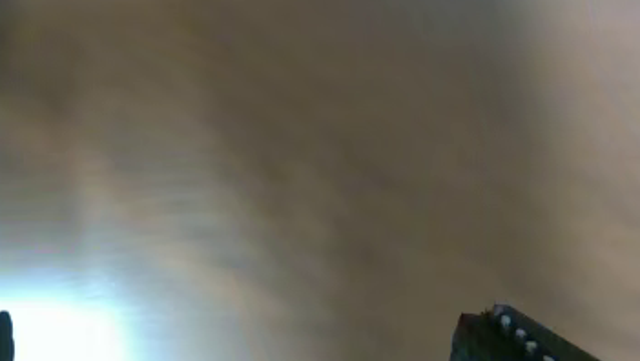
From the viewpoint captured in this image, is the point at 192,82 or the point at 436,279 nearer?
the point at 192,82

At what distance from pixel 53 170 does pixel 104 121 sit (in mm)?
18

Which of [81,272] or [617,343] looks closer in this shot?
[81,272]

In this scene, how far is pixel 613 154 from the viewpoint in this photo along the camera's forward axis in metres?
0.20

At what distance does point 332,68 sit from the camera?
16.7cm

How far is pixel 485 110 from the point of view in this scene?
186 millimetres

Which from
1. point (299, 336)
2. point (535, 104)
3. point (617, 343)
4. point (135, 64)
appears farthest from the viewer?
point (617, 343)

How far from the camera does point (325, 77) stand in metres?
0.17

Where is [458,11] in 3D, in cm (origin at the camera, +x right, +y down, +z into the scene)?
(4.1, -5.0, 17.9)

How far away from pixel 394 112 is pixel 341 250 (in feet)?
0.14

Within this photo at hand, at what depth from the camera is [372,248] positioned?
177mm

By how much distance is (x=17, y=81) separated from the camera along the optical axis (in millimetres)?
137

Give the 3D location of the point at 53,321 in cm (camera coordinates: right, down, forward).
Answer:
(-6.8, 3.6, 14.6)

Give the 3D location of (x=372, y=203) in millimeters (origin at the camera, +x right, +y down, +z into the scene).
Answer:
(15, 6, 175)

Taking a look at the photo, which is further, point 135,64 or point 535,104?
point 535,104

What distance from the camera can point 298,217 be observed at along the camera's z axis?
16.8 centimetres

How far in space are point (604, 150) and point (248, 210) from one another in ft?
0.39

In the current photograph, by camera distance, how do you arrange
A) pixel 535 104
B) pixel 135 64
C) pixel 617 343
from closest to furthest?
pixel 135 64 → pixel 535 104 → pixel 617 343

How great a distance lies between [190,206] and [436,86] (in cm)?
8.0

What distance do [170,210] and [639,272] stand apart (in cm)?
15.7

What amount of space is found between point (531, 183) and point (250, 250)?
3.60 inches

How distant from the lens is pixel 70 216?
0.14 m

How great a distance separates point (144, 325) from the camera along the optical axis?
155 millimetres
